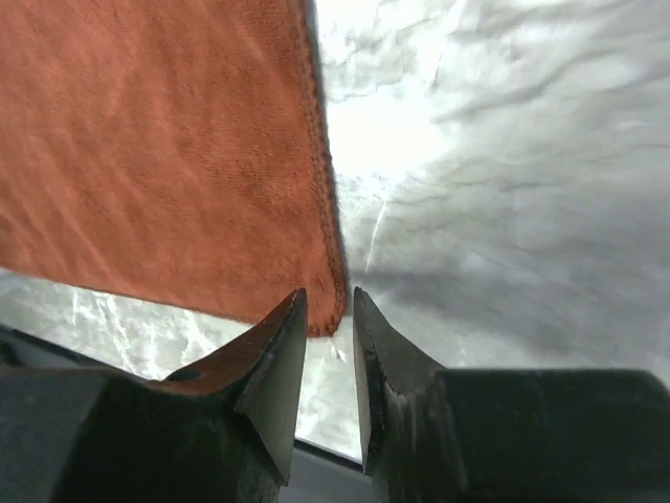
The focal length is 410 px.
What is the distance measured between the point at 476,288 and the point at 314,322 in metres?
0.070

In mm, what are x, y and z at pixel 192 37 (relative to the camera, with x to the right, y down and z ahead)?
(-51, -71, 136)

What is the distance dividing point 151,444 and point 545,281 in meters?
0.119

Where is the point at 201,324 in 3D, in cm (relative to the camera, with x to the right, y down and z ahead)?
(-7.6, 4.0, 22.0)

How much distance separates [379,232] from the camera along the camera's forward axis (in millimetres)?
145

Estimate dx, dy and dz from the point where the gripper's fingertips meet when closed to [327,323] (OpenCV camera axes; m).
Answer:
(-0.002, 0.012, 0.024)

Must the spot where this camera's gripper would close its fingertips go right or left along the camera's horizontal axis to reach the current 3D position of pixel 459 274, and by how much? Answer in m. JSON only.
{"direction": "right", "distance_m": 0.045}

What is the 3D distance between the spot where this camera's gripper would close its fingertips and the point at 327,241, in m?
0.022

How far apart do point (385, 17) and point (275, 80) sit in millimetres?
40

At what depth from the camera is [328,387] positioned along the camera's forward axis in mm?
199

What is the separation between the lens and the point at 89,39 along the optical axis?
15.5 centimetres

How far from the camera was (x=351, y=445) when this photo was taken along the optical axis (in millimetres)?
213

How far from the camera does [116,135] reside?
0.571 feet

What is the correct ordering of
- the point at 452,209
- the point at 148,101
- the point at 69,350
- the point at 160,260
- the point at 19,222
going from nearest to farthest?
the point at 452,209 < the point at 148,101 < the point at 160,260 < the point at 19,222 < the point at 69,350

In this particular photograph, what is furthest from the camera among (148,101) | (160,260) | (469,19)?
(160,260)

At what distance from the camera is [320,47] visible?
0.124m

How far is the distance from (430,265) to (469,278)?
0.044ft

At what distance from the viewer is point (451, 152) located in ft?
0.400

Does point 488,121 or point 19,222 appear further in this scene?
point 19,222

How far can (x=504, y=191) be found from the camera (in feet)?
0.395

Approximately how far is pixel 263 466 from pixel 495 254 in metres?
0.091

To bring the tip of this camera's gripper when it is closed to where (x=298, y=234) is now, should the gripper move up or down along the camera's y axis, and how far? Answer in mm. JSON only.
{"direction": "up", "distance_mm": 24}

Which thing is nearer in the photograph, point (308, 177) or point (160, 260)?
point (308, 177)

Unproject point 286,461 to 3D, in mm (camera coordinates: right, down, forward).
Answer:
(-16, 58, 112)

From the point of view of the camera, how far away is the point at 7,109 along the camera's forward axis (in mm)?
202

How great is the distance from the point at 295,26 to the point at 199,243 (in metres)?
0.103

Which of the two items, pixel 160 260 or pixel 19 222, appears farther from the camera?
pixel 19 222
